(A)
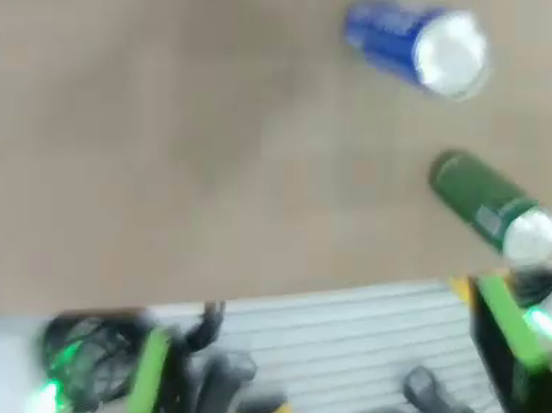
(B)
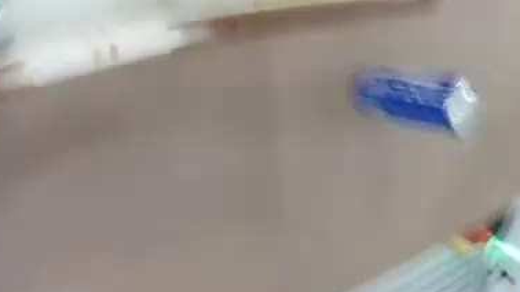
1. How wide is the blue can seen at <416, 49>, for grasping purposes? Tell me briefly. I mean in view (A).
Around 45 millimeters across.
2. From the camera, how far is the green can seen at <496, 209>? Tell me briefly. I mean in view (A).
Roughly 382 millimeters from the viewpoint.
